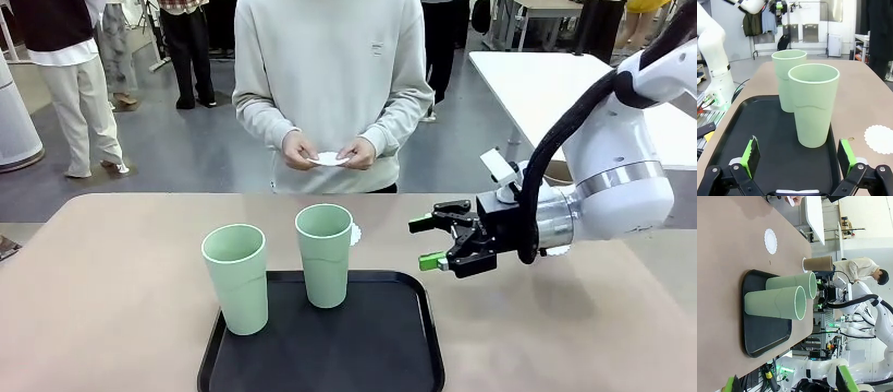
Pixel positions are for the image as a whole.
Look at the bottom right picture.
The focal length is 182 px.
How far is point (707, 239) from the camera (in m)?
0.35
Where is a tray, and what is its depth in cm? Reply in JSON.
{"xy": [764, 327], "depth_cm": 60.7}
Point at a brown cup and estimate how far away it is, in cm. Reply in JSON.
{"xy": [818, 263], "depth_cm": 97.2}
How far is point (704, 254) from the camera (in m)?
0.35
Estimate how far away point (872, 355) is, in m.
3.33
